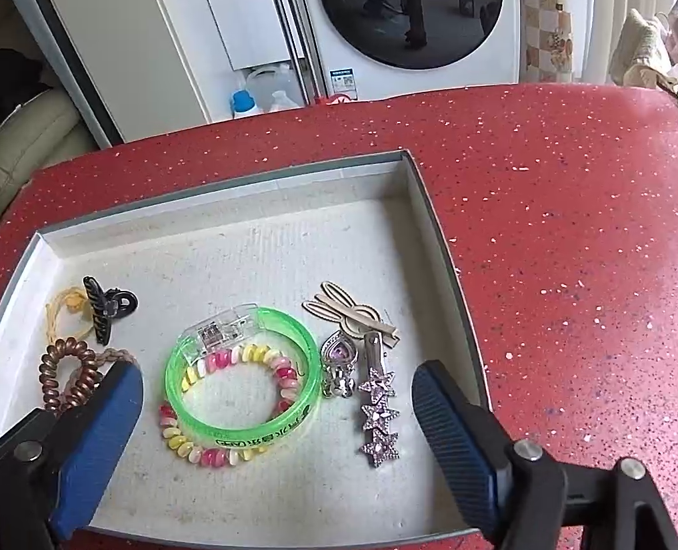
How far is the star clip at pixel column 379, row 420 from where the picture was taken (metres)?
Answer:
The star clip at pixel column 379, row 420 sits about 0.170 m away.
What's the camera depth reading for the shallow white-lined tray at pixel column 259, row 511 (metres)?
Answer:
Maybe 0.157 m.
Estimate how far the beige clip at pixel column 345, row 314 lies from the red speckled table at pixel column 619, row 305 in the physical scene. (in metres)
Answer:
Estimated: 0.159 m.
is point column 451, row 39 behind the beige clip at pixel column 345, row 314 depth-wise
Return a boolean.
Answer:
True
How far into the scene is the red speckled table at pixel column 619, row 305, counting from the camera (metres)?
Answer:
About 0.194 m.
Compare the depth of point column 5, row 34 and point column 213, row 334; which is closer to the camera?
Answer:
Point column 213, row 334, I think.
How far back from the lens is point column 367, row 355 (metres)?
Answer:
That's 0.188 m.
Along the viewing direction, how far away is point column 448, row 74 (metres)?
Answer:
About 1.061 m from the camera.
